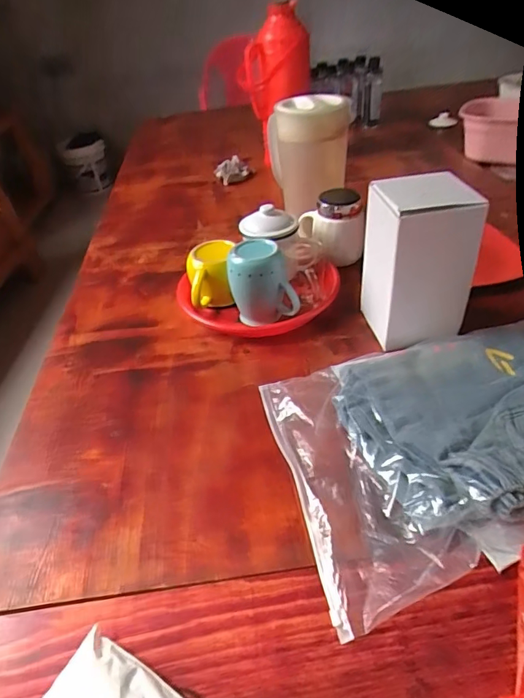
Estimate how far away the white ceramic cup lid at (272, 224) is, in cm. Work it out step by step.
Edges: (239, 222), (298, 227)
Physical size: about 9.5 cm
Size in the image = sqrt((298 - 239)^2 + (227 - 222)^2) = 59 px
Focal length: about 470 px
Depth = focal length * physical size / size in the image = 470 * 9.5 / 59 = 75.7 cm
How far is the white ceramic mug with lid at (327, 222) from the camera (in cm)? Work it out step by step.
Edges: (339, 188), (339, 267)
Physical size: about 13.7 cm
Size in the image = 267 - 188 = 79 px
Depth = focal length * physical size / size in the image = 470 * 13.7 / 79 = 81.5 cm
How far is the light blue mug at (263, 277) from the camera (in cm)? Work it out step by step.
Edges: (246, 239), (274, 323)
Physical size: about 13.0 cm
Size in the image = sqrt((274 - 246)^2 + (323 - 239)^2) = 89 px
Depth = focal length * physical size / size in the image = 470 * 13.0 / 89 = 68.7 cm
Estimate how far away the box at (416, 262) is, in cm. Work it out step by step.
Edges: (428, 173), (415, 344)
Physical size: about 22.5 cm
Size in the image = sqrt((428 - 415)^2 + (344 - 173)^2) = 171 px
Depth = focal length * physical size / size in the image = 470 * 22.5 / 171 = 61.8 cm
